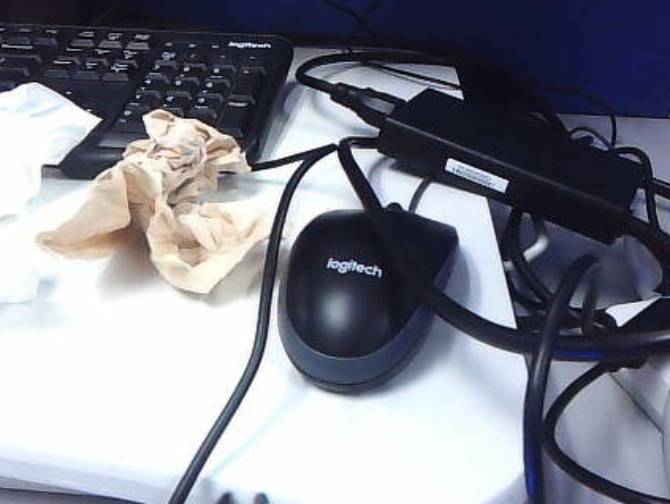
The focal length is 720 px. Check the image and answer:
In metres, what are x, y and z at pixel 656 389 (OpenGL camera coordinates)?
(0.127, -0.054, -0.294)

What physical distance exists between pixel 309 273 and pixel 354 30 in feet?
1.24

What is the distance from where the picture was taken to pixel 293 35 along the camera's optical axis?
22.97 inches

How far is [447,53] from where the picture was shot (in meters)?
0.57

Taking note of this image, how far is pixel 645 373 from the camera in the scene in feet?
0.98

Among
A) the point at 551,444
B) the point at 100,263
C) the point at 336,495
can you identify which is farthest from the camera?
the point at 100,263

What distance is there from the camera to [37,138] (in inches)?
14.03

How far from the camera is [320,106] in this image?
1.540 ft

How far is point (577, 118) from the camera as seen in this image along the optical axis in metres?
0.60

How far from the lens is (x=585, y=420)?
298mm

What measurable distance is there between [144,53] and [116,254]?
193 millimetres

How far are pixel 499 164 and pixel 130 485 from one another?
227 millimetres

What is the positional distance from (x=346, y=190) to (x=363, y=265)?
0.13m

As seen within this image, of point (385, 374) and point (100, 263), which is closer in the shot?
point (385, 374)

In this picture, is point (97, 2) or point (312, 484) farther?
point (97, 2)

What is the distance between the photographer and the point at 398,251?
0.26 m

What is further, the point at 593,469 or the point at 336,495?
the point at 593,469

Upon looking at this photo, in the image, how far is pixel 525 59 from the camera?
589 mm

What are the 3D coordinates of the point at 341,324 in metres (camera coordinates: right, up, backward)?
(0.002, -0.024, -0.243)

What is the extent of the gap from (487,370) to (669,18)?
0.43 metres

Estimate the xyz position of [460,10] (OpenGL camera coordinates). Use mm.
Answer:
(99, 192, -568)

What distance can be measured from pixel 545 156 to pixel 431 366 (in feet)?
0.51

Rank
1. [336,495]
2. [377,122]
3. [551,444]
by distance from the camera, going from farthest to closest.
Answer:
[377,122]
[551,444]
[336,495]
